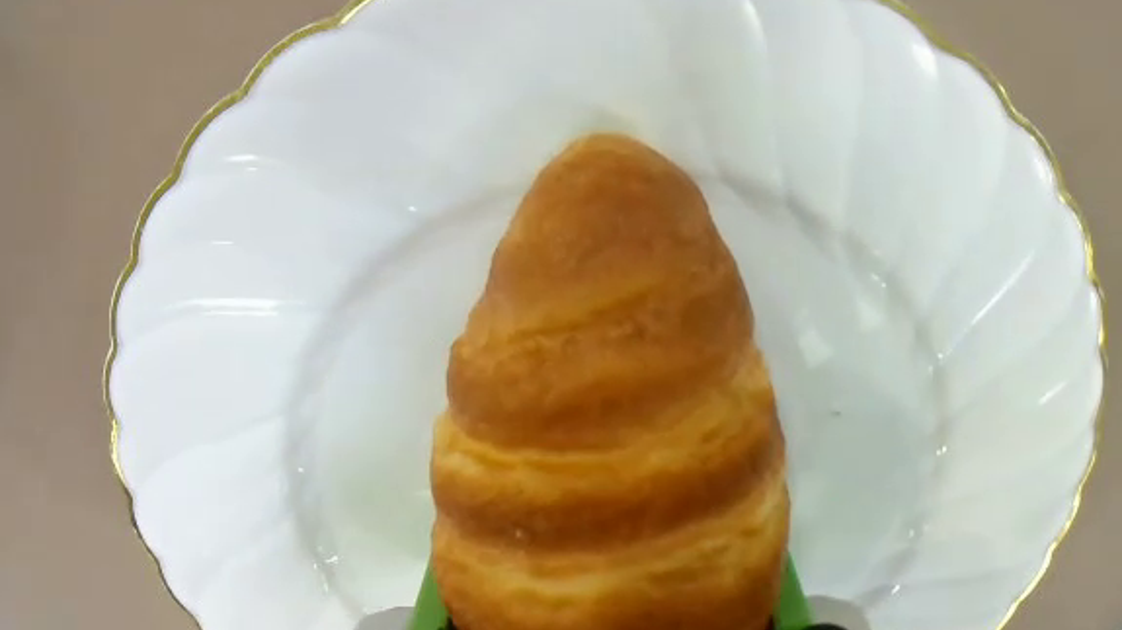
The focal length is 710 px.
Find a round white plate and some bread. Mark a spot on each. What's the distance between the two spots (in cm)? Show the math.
Round white plate: pixel (896, 213), depth ~ 11.1 cm
Bread: pixel (609, 457), depth ~ 10.0 cm
Offset across the image ~ 6.3 cm
Depth offset = 11.1 - 10.0 = 1.1 cm
Straight-line distance = sqrt(offset across the image**2 + depth offset**2) = sqrt(6.3**2 + 1.1**2) = 6.4 cm
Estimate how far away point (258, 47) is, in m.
0.107
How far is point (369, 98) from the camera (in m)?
0.100
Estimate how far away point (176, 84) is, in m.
0.108
